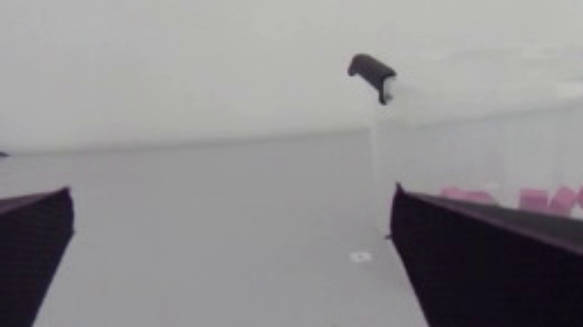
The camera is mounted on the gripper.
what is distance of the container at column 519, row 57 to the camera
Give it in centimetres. 51 centimeters
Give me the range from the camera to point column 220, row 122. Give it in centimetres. 80 centimeters
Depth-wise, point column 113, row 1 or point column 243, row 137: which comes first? point column 113, row 1
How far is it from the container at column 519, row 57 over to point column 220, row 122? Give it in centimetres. 47 centimeters
